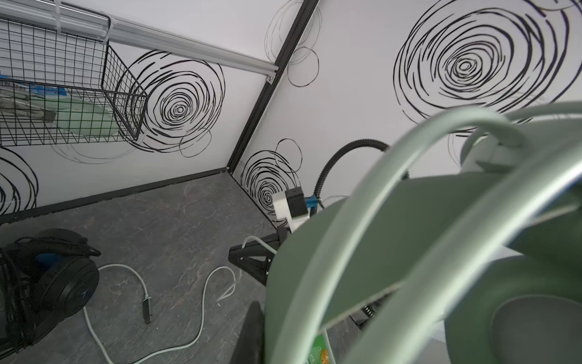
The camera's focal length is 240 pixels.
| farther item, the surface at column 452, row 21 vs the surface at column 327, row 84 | The surface at column 327, row 84 |
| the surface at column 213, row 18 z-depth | 0.544 m |
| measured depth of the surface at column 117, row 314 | 0.458 m |
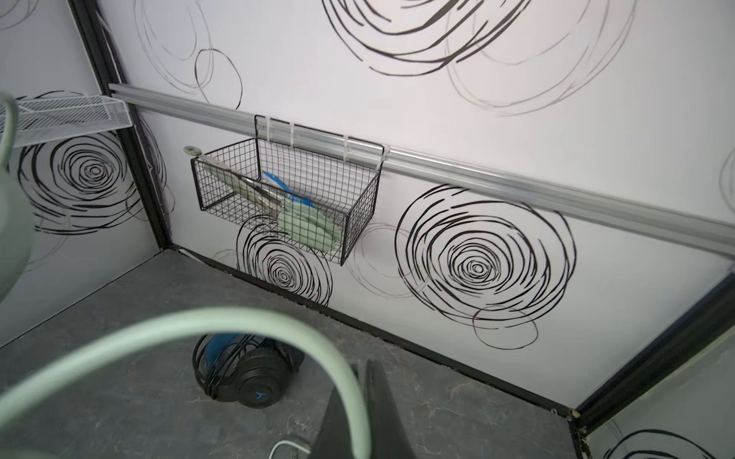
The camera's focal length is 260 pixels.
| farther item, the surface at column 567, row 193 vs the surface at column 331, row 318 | The surface at column 331, row 318 |
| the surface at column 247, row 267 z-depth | 0.776 m |
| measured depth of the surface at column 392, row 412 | 0.068 m |
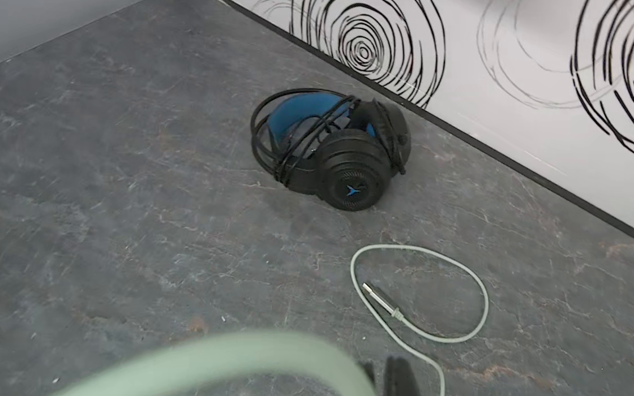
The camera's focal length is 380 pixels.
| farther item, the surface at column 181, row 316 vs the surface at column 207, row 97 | The surface at column 207, row 97 |
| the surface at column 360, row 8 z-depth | 0.624 m |
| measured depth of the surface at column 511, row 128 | 0.577 m |
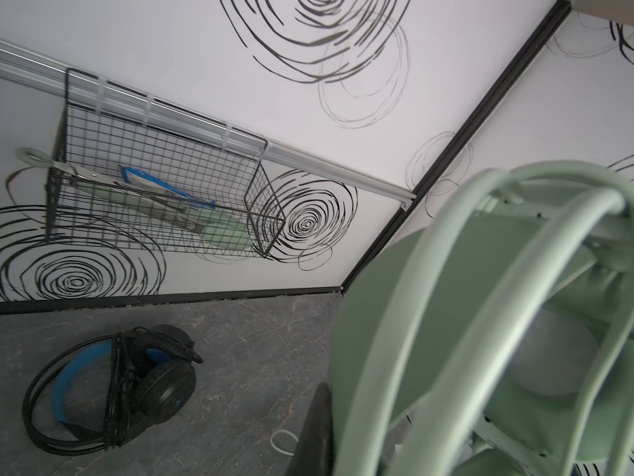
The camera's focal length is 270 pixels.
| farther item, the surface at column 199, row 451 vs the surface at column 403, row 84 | The surface at column 403, row 84 |
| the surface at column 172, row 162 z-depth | 0.465 m |
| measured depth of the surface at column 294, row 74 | 0.468 m |
